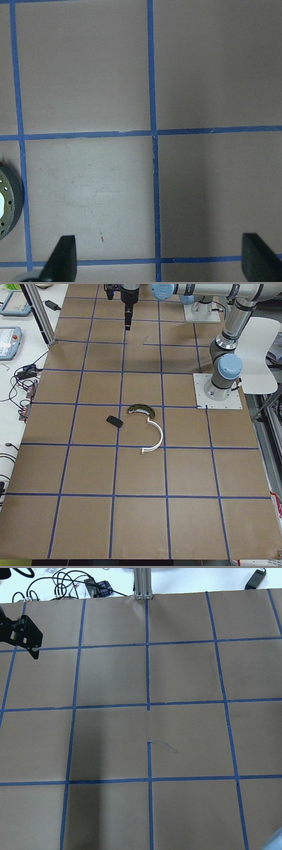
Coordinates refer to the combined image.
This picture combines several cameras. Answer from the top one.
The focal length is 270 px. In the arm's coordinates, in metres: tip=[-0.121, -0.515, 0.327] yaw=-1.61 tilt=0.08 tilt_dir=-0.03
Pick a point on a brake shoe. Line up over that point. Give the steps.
Brake shoe: at (3, 203)
Going straight down, the gripper lands at: (144, 167)
Error right in the image ≈ -0.255 m
Error up in the image ≈ -0.060 m
Image right, in the arm's axes = (cos(yaw), sin(yaw)) = (cos(-1.61), sin(-1.61)) = (-0.039, -0.999)
Image up, in the arm's axes = (-sin(yaw), cos(yaw)) = (0.999, -0.039)
Move = error right × image right + error up × image up = -0.255 × (-0.039, -0.999) + (-0.060) × (0.999, -0.039) = (-0.050, 0.257) m
Goal = tip + move = (-0.121, -0.515) + (-0.050, 0.257) = (-0.171, -0.258) m
Distance to move = √((-0.050)² + 0.257²) = 0.262 m
Lined up before the move (within 0.02 m)? 0.262 ≥ 0.02, so no
